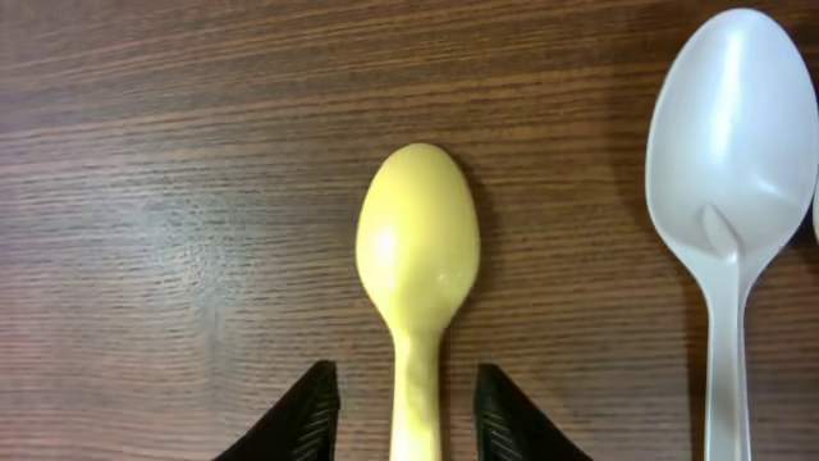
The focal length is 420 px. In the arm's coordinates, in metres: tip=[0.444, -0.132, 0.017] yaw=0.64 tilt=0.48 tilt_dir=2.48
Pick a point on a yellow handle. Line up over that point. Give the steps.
Yellow handle: pixel (416, 414)
Where the gripper would land: (413, 363)
Error right in the image: about 0.000 m
Error up in the image: about -0.014 m
Image right, in the arm's axes = (cos(yaw), sin(yaw)) = (cos(0.64), sin(0.64)) = (0.802, 0.597)
Image up, in the arm's axes = (-sin(yaw), cos(yaw)) = (-0.597, 0.802)
Move = error right * image right + error up * image up = 0.000 * (0.802, 0.597) + (-0.014) * (-0.597, 0.802) = (0.008, -0.011) m
Target = tip + move = (0.444, -0.132) + (0.008, -0.011) = (0.452, -0.143) m
Distance to move = sqrt(0.008^2 + (-0.011)^2) = 0.014 m
Lined up before the move (within 0.02 m)? 0.014 < 0.02, so yes
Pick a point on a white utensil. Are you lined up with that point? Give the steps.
White utensil: pixel (732, 159)
Where the gripper would land: (413, 363)
Error right in the image: about 0.075 m
Error up in the image: about 0.051 m
Image right, in the arm's axes = (cos(yaw), sin(yaw)) = (cos(0.64), sin(0.64)) = (0.802, 0.597)
Image up, in the arm's axes = (-sin(yaw), cos(yaw)) = (-0.597, 0.802)
Move = error right * image right + error up * image up = 0.075 * (0.802, 0.597) + 0.051 * (-0.597, 0.802) = (0.030, 0.086) m
Target = tip + move = (0.444, -0.132) + (0.030, 0.086) = (0.474, -0.046) m
Distance to move = sqrt(0.030^2 + 0.086^2) = 0.091 m
Lined up (within 0.02 m)? 0.091 >= 0.02, so no
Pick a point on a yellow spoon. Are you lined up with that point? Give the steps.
Yellow spoon: pixel (416, 238)
Where the gripper would land: (413, 363)
Error right in the image: about 0.001 m
Error up in the image: about 0.033 m
Image right, in the arm's axes = (cos(yaw), sin(yaw)) = (cos(0.64), sin(0.64)) = (0.802, 0.597)
Image up, in the arm's axes = (-sin(yaw), cos(yaw)) = (-0.597, 0.802)
Move = error right * image right + error up * image up = 0.001 * (0.802, 0.597) + 0.033 * (-0.597, 0.802) = (-0.019, 0.027) m
Target = tip + move = (0.444, -0.132) + (-0.019, 0.027) = (0.425, -0.105) m
Distance to move = sqrt((-0.019)^2 + 0.027^2) = 0.033 m
Lined up (within 0.02 m)? 0.033 >= 0.02, so no
